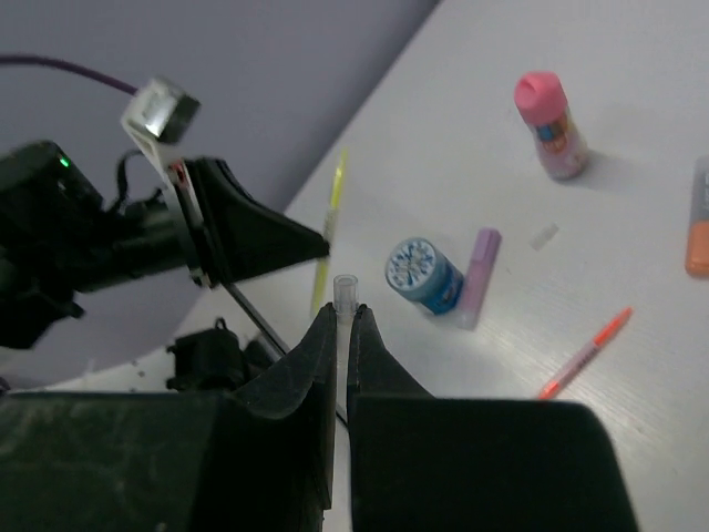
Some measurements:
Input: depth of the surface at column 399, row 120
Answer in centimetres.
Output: Around 70 centimetres.
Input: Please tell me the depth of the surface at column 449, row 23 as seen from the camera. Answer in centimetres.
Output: Around 74 centimetres.
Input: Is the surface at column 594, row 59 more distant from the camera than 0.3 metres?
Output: Yes.
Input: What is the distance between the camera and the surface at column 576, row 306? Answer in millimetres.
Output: Around 410 millimetres.
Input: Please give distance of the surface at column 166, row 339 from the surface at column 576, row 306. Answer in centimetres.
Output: Around 70 centimetres.
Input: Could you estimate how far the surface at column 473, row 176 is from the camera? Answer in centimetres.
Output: Around 56 centimetres.
